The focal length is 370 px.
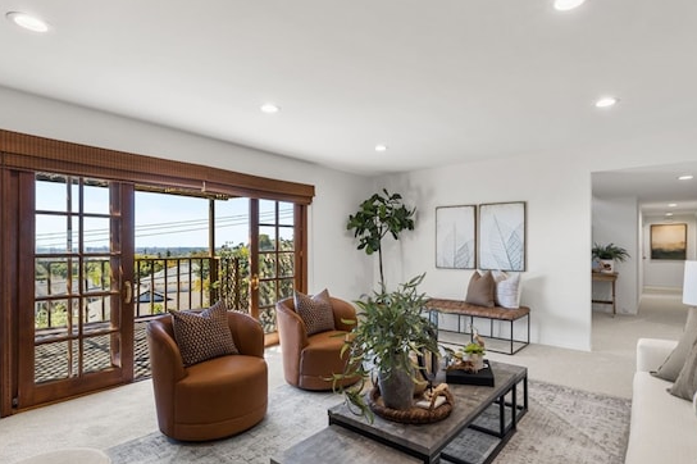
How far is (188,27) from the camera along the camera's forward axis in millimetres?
2136

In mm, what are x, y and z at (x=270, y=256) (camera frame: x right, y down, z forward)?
(-1007, 336, 4910)

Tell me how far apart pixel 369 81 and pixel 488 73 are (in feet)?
2.77

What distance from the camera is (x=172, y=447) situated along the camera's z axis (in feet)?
7.75

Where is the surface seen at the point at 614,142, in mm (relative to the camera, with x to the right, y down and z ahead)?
(3048, -1015, 4156)

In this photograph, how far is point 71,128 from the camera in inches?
129

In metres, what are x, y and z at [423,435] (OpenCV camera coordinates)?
(0.35, 0.94, 1.66)

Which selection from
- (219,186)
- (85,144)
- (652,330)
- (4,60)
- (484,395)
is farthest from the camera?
(652,330)

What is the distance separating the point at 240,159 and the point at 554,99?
3351 millimetres

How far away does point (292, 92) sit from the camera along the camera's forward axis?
299 cm

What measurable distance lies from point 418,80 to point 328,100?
78cm

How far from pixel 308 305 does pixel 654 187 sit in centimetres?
566

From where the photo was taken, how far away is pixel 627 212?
6.69m

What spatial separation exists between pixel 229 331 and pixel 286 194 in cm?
236

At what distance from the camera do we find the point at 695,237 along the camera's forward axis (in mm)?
9853

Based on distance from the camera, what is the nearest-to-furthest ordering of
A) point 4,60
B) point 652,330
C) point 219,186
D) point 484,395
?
point 484,395
point 4,60
point 219,186
point 652,330

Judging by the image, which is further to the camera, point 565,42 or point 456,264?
point 456,264

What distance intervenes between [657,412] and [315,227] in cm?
435

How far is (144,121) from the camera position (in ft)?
12.2

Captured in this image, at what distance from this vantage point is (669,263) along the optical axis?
1018 centimetres

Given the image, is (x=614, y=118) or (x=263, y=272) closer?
(x=614, y=118)

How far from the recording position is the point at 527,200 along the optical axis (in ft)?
15.8
